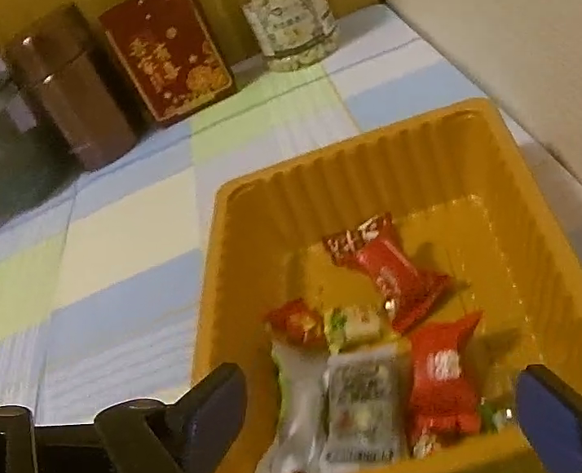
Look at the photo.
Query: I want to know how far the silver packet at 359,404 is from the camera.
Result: 12.9 inches
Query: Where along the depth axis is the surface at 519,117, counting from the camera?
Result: 19.3 inches
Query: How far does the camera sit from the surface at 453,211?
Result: 17.5 inches
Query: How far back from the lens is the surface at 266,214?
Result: 18.5 inches
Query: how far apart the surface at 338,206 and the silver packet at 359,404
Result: 7.0 inches
